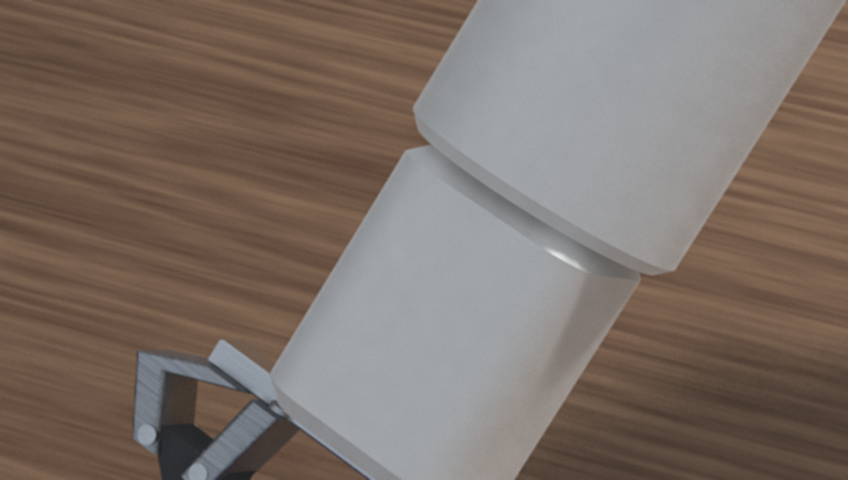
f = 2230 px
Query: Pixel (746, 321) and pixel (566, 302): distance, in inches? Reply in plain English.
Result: Somewhere around 9.9 in.
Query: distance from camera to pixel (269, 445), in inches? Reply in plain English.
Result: I'd estimate 19.3 in.
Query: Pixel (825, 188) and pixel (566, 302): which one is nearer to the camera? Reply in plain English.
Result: Pixel (566, 302) sits closer.
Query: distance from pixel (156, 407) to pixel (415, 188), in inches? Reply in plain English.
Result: About 3.3 in, straight-line.
